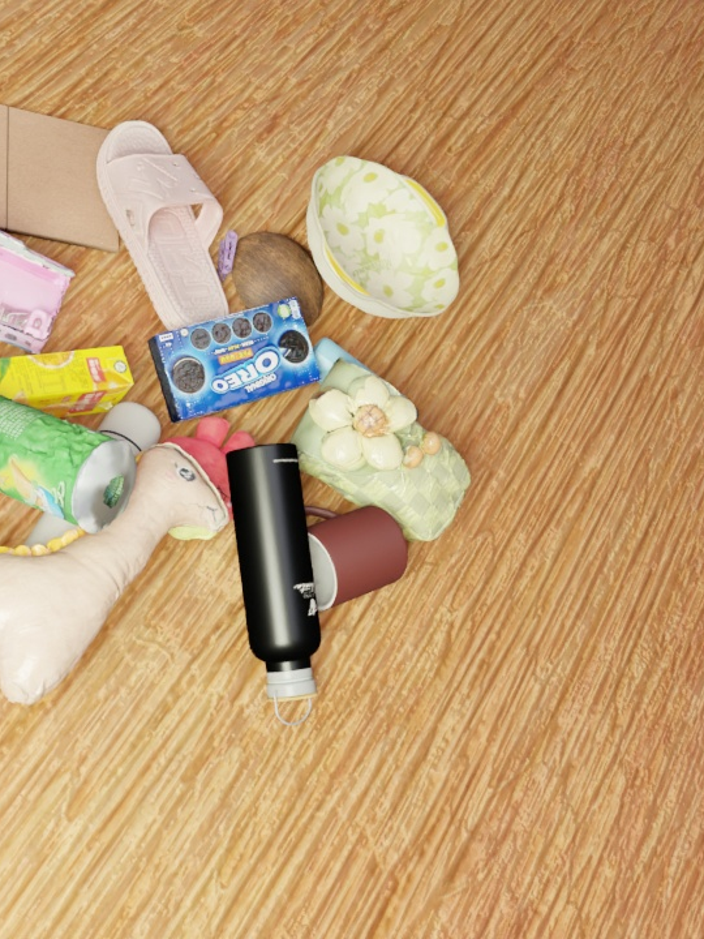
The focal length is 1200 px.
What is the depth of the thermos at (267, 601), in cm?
100.1
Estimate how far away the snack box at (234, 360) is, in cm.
109.2
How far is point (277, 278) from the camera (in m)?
1.175
